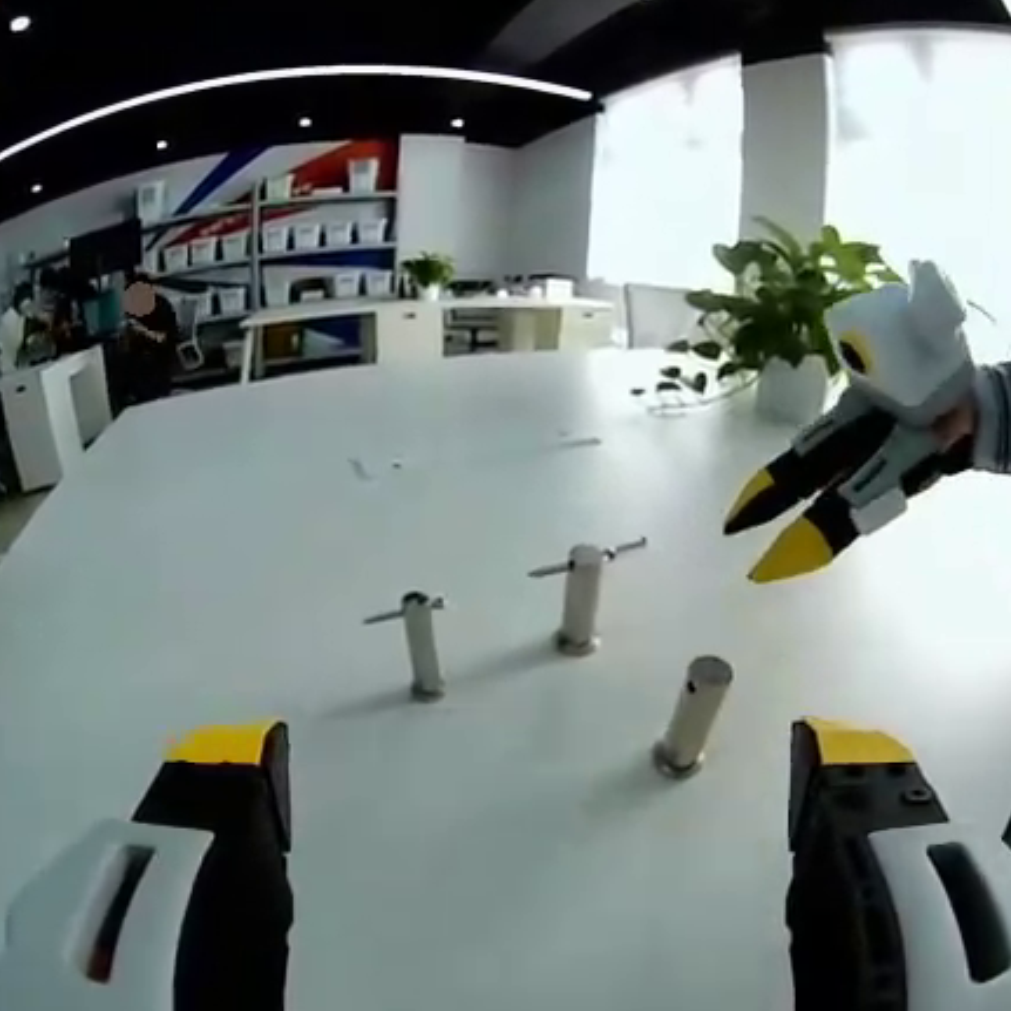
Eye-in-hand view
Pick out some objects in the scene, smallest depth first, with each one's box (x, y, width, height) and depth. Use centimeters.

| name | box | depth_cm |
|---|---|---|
| metal cylinder post | [652, 654, 80, 125] | 20.4 |
| green potted plant | [659, 218, 242, 207] | 70.0 |
| white desk | [242, 296, 373, 86] | 272.5 |
| green potted plant | [401, 253, 54, 47] | 300.5 |
| white storage bin | [260, 223, 29, 30] | 392.9 |
| white storage bin | [347, 157, 33, 38] | 401.0 |
| white storage bin | [324, 220, 30, 26] | 417.8 |

